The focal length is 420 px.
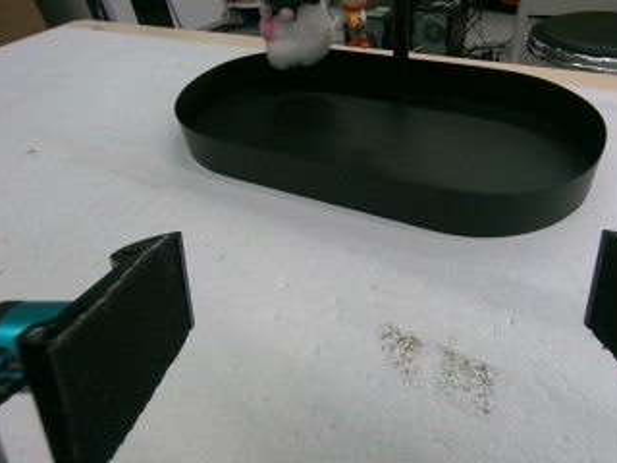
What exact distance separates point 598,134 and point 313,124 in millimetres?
194

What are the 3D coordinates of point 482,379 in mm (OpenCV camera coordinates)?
(70, 59, 162)

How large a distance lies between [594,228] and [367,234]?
0.12 meters

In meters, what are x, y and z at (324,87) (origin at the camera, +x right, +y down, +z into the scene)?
(0.015, -0.126, 0.367)

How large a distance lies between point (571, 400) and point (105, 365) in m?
0.16

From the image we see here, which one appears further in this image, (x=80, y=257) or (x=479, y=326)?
(x=80, y=257)

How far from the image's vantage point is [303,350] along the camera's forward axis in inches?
7.21

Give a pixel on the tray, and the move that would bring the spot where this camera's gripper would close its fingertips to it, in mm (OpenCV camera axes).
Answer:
(398,124), offset (50, -88, 202)

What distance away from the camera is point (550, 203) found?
0.672 ft

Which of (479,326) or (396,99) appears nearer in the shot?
(479,326)

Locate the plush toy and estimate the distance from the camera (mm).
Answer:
(295, 33), 328 mm

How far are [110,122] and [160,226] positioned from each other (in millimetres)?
169

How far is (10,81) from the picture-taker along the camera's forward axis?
47.9cm

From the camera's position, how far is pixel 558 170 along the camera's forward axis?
251 millimetres

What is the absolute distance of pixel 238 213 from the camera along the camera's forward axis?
0.852 feet

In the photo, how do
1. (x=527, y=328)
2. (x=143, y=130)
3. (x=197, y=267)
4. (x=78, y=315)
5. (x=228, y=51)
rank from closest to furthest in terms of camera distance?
(x=78, y=315) < (x=527, y=328) < (x=197, y=267) < (x=143, y=130) < (x=228, y=51)

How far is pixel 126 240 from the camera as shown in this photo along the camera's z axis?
25.3 cm

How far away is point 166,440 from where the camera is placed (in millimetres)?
163

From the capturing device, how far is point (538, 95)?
28.4cm
